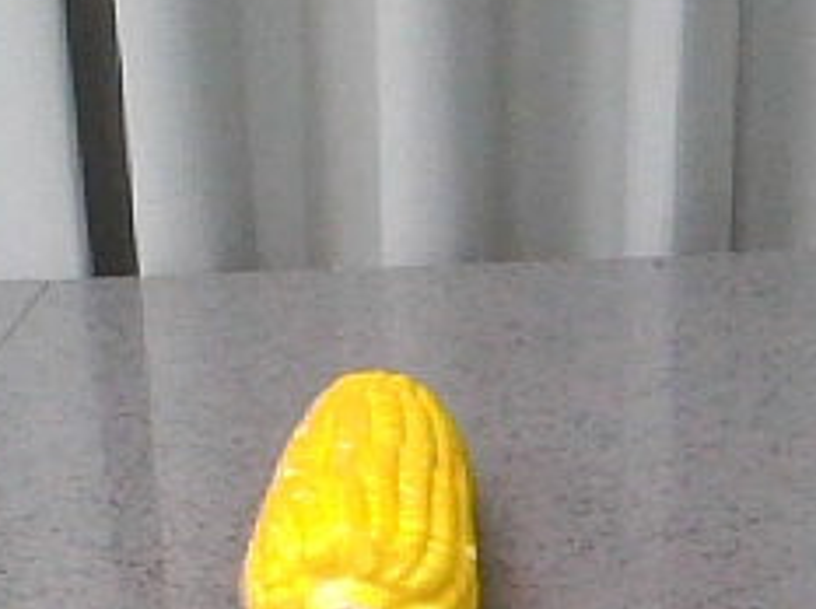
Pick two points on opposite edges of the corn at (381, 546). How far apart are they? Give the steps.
Physical span: about 4.9 cm
Opposite edges: (250, 546), (478, 546)
Span in the image = 478 - 250 = 228 px
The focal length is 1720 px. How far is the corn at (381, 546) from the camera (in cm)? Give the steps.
Depth = focal length * physical span / span in the image = 1720 * 4.9 / 228 = 37.0 cm
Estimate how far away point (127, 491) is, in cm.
51.0
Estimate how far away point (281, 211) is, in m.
0.78
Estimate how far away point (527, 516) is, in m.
0.48
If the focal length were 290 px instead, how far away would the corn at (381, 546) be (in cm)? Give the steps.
Depth = focal length * physical span / span in the image = 290 * 4.9 / 228 = 6.2 cm
